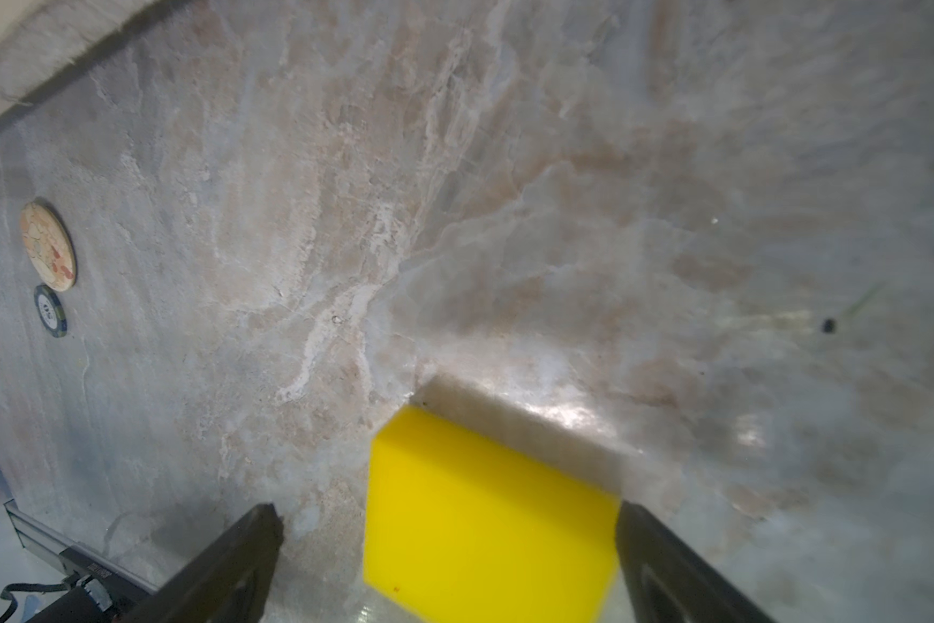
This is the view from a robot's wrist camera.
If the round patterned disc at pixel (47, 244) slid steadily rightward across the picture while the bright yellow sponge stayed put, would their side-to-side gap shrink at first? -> Yes
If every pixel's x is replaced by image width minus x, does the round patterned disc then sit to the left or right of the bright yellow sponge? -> Right
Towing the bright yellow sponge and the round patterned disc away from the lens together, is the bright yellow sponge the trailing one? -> Yes
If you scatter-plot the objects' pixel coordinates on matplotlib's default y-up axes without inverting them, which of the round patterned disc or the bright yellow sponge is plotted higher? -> The bright yellow sponge
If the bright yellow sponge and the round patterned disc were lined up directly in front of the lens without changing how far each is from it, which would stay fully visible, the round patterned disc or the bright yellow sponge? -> The bright yellow sponge
